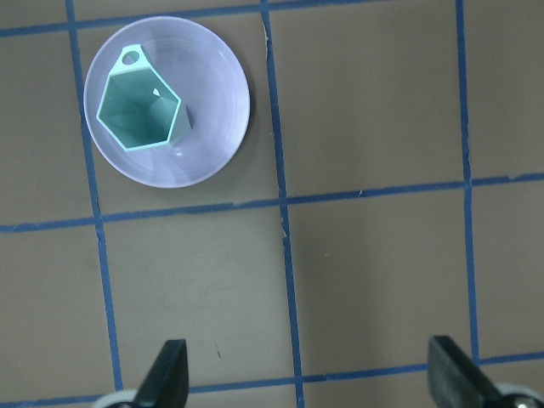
Tell me how much farther the gripper must advance to line up with the cup. In centimetres, please.
Answer:
~33.5 centimetres
what's the side-to-side gap from the fingers to the cup
In centimetres, please.
Answer:
left by 17.9 centimetres
